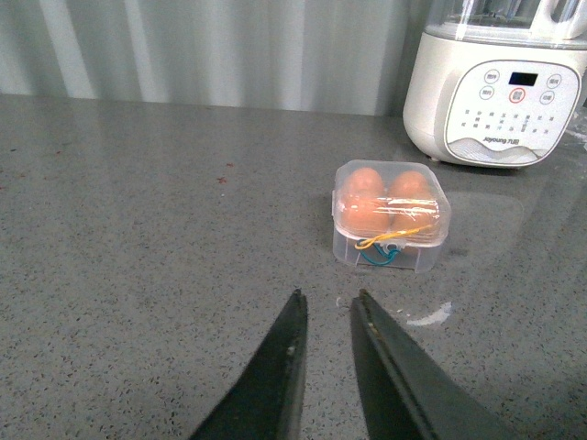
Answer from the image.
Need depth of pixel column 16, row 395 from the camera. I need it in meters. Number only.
0.215
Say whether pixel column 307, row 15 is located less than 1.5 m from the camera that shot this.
yes
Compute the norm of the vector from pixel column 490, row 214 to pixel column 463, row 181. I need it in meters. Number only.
0.088
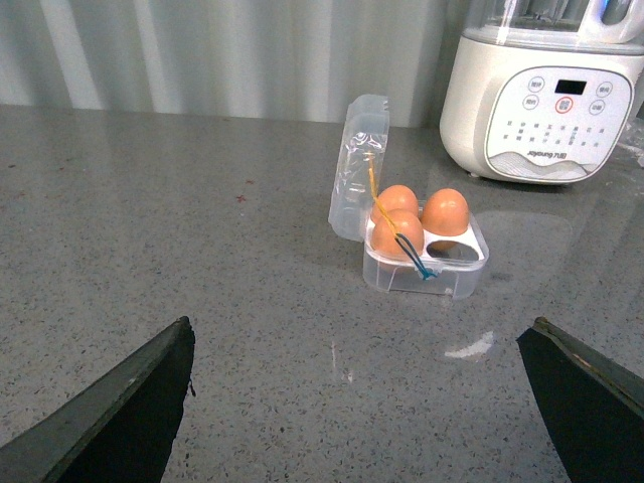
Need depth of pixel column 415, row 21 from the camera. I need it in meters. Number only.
0.662
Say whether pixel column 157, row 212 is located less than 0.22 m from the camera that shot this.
no
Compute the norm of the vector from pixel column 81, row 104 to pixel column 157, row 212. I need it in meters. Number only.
0.490
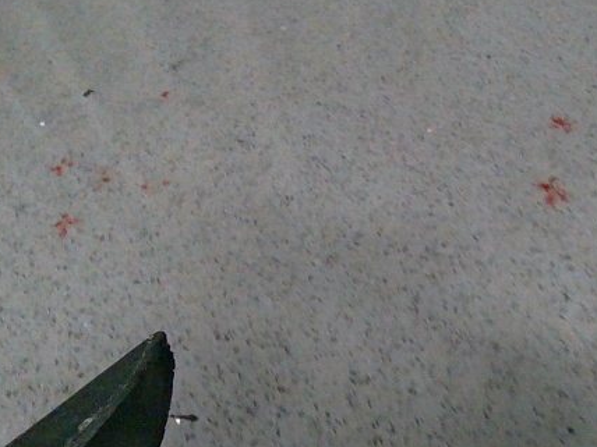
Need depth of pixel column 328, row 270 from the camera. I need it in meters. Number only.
0.249
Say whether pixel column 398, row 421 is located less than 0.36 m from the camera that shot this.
yes
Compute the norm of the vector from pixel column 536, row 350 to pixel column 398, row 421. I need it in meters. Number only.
0.058
